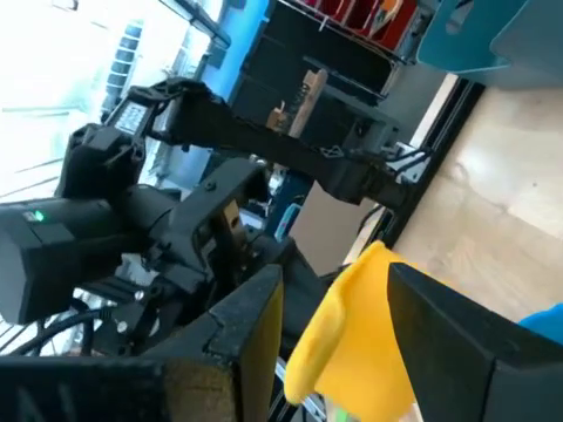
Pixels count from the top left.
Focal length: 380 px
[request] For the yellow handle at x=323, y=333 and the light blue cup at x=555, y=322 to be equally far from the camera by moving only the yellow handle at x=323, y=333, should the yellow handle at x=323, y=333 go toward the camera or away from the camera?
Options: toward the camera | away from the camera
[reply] away from the camera
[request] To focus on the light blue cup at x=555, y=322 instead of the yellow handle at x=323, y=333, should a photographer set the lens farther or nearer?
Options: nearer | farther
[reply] farther
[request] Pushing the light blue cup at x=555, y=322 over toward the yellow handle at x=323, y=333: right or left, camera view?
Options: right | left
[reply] left
